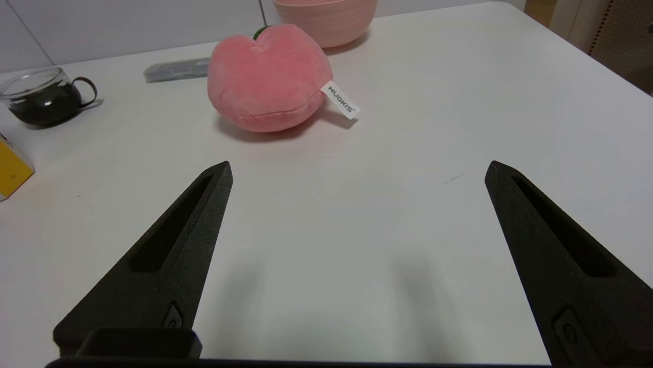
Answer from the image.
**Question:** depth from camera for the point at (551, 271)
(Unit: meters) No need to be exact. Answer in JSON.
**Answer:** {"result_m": 0.08}

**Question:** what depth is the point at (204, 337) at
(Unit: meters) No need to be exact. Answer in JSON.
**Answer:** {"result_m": 0.20}

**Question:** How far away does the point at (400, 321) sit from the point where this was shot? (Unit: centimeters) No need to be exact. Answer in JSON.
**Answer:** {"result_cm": 19}

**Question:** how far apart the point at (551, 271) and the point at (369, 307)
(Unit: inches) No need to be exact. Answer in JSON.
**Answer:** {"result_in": 5}

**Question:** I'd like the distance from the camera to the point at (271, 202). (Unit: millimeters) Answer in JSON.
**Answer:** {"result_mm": 272}

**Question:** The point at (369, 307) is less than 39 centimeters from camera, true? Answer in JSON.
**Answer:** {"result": true}

